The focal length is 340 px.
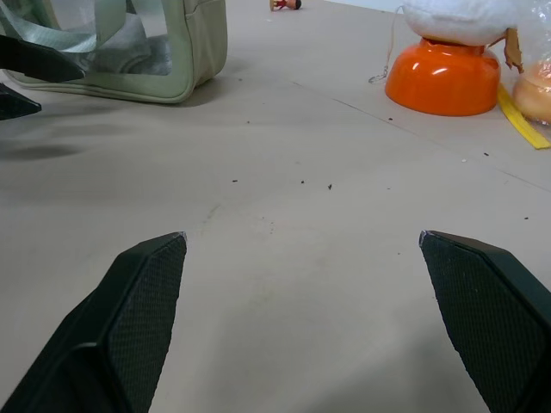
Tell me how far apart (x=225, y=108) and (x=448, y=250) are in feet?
0.911

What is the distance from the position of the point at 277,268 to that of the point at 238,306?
0.101 ft

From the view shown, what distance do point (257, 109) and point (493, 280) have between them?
0.932ft

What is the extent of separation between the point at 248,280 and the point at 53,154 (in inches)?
8.02

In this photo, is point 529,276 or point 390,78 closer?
point 529,276

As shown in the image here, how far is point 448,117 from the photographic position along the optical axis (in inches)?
12.21

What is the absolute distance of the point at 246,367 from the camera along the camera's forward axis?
129 mm

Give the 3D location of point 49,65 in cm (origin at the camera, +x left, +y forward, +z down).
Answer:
(18.7, 28.3, -11.9)

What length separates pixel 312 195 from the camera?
0.732 feet

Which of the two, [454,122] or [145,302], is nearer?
[145,302]

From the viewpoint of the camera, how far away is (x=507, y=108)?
30.9 cm

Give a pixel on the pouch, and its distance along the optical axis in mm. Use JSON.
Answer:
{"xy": [198, 43], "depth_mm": 304}

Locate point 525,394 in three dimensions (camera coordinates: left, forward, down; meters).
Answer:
(-0.046, 0.061, 0.034)

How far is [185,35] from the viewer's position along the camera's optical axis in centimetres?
29.0

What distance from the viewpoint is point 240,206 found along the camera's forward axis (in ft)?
0.708

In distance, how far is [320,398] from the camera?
122mm

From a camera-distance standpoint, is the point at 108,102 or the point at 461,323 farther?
the point at 108,102

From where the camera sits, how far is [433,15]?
0.286 meters
